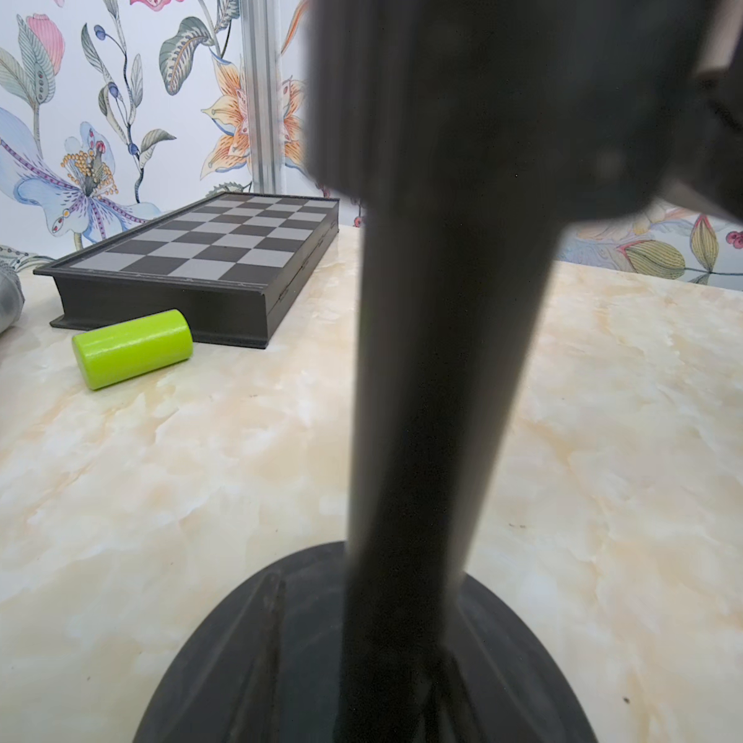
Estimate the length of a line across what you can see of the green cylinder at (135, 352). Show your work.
Physical size ≈ 2.9 cm
Opposite edges: (125, 322), (142, 373)
Size in pixels = √((142 − 125)² + (373 − 322)²) = 54 px
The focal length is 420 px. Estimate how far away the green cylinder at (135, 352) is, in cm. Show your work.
Depth = focal length × physical size / size in pixels = 420 × 2.9 / 54 = 22.6 cm
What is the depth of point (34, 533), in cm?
15.7
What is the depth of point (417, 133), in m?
0.034
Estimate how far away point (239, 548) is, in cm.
15.5
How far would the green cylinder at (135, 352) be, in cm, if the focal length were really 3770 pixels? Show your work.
Depth = focal length × physical size / size in pixels = 3770 × 2.9 / 54 = 202.5 cm
